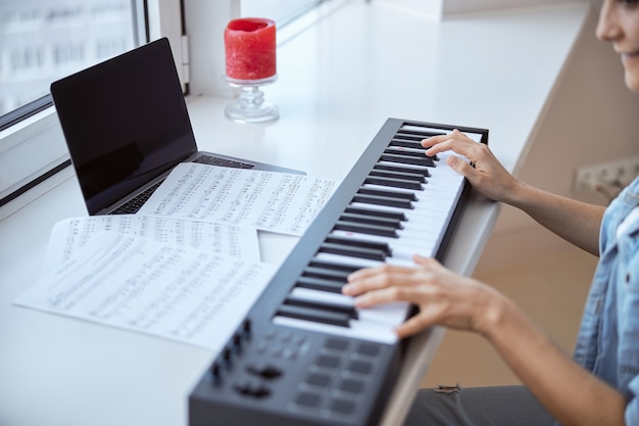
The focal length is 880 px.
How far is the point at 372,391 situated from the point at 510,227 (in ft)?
6.41

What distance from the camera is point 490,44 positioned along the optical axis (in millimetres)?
2002

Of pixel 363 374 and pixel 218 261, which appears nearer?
pixel 363 374

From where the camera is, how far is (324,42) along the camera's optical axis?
203 cm

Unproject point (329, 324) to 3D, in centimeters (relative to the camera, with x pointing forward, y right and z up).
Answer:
(86, 1, -11)

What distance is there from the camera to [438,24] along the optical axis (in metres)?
2.16

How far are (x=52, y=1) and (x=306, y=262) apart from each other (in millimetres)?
738

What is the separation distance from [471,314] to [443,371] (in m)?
1.35

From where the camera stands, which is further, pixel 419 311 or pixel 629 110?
pixel 629 110

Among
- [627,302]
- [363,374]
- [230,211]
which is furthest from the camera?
[230,211]

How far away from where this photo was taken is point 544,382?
2.98 feet

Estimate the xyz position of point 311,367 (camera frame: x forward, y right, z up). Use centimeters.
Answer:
(79, -1, -14)

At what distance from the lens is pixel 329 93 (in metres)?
1.71

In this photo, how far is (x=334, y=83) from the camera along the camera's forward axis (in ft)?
5.80

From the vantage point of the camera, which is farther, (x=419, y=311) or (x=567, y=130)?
(x=567, y=130)

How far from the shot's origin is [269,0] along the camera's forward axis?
6.96 feet

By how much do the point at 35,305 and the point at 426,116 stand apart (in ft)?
2.71

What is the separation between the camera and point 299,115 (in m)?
1.61

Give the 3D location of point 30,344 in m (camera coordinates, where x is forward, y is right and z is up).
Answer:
(0.93, -0.31, -0.14)

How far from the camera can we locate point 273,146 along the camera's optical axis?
146 cm

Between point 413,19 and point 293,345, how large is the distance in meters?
1.52

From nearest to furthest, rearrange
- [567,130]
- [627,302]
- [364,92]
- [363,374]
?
[363,374]
[627,302]
[364,92]
[567,130]

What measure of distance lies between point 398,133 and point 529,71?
0.58 meters
